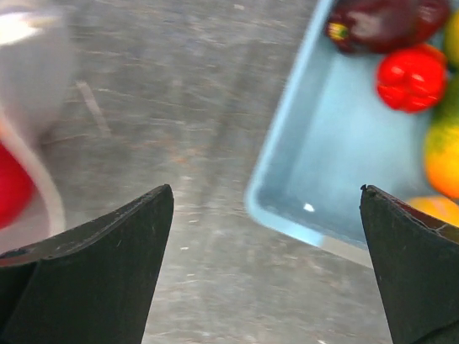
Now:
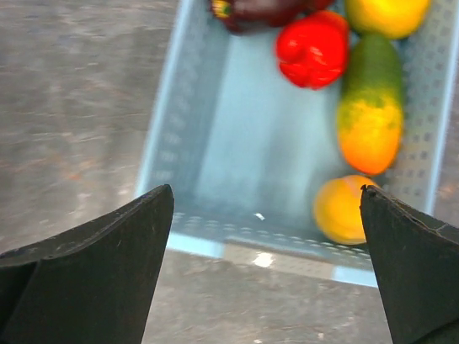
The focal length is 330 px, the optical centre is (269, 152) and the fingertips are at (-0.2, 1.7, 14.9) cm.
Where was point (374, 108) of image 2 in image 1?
out of view
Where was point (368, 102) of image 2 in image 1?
out of view
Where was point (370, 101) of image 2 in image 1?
out of view
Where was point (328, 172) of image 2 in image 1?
[408, 189]
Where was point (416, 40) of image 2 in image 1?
out of view
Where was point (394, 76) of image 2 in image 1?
out of view
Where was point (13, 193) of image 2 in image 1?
[127, 166]
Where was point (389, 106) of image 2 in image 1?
out of view
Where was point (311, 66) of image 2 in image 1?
[410, 90]
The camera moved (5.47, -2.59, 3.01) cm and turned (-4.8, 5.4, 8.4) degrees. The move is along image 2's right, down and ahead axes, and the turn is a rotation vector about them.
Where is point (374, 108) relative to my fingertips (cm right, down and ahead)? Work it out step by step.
Match in image 1: out of view, so can't triangulate
Depth ≈ 26.1 cm
Right of the camera = (x - centre x) · depth / focal length = (374 - 269) · 26.1 / 330 = 8.3 cm
Down from the camera = (y - centre y) · depth / focal length = (108 - 152) · 26.1 / 330 = -3.5 cm
Offset = (right, down, depth) - fingertips = (8.3, -3.5, 26.1) - (-0.2, 1.7, 14.9) = (8.5, -5.2, 11.2) cm
Would closing now pinch that exact spot? no
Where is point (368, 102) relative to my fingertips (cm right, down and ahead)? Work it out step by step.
Match in image 1: out of view, so can't triangulate
Depth ≈ 26.3 cm
Right of the camera = (x - centre x) · depth / focal length = (368 - 269) · 26.3 / 330 = 7.9 cm
Down from the camera = (y - centre y) · depth / focal length = (102 - 152) · 26.3 / 330 = -4.0 cm
Offset = (right, down, depth) - fingertips = (7.9, -4.0, 26.3) - (-0.2, 1.7, 14.9) = (8.1, -5.7, 11.4) cm
Would closing now pinch that exact spot? no
